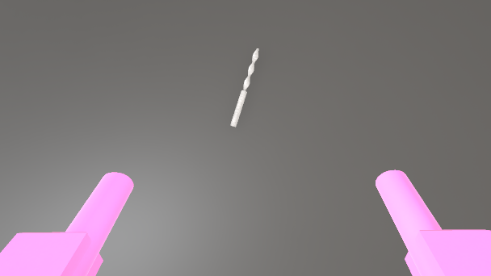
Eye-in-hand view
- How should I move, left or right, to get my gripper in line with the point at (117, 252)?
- Left, no doubt.
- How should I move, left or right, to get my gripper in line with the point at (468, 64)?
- Right, no doubt.
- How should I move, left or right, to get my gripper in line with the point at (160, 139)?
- Left, no doubt.
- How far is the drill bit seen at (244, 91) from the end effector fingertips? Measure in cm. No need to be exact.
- 9 centimeters.
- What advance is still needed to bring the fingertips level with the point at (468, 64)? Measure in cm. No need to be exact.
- About 8 centimeters along the axis.
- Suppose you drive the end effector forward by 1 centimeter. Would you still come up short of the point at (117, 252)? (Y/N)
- Y
